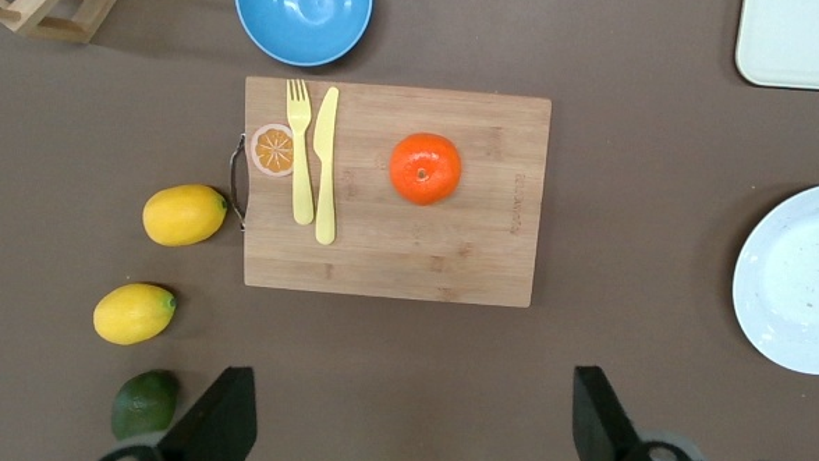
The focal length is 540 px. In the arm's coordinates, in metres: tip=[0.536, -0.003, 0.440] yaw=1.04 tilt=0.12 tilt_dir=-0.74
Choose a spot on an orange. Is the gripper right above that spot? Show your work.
Orange: at (425, 160)
Going straight down, the gripper lands at: (449, 158)
Offset right in the image ≈ -0.023 m
Offset up in the image ≈ -0.002 m
Image right, in the arm's axes = (cos(yaw), sin(yaw)) = (cos(1.04), sin(1.04)) = (0.506, 0.862)
Image up, in the arm's axes = (-sin(yaw), cos(yaw)) = (-0.862, 0.506)
Move = offset right × image right + offset up × image up = -0.023 × (0.506, 0.862) + (-0.002) × (-0.862, 0.506) = (-0.010, -0.021) m
Target = tip + move = (0.536, -0.003) + (-0.010, -0.021) = (0.526, -0.024) m
Length of the move = √((-0.010)² + (-0.021)²) = 0.023 m
Lined up (within 0.02 m)? 0.023 ≥ 0.02, so no
